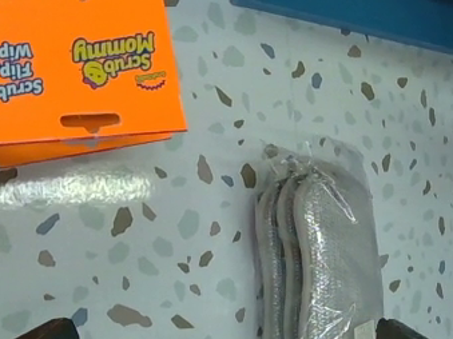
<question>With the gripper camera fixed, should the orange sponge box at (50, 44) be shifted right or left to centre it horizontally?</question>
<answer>Right</answer>
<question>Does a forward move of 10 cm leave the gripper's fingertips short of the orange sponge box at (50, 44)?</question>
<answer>Yes</answer>
